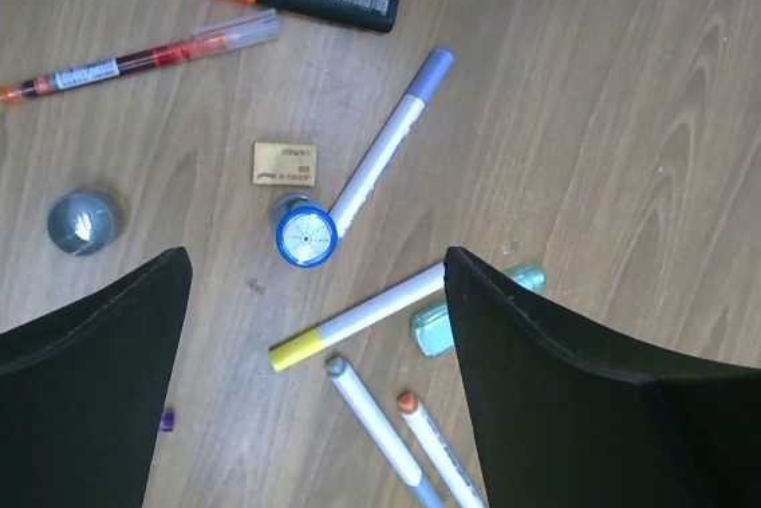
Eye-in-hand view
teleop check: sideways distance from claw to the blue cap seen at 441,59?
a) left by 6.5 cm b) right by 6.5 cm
b
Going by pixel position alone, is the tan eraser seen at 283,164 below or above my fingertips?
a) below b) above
b
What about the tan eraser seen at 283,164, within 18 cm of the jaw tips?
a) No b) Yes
b
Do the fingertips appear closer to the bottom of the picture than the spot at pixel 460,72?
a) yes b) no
a
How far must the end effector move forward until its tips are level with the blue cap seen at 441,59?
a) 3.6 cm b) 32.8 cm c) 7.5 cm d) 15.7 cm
d
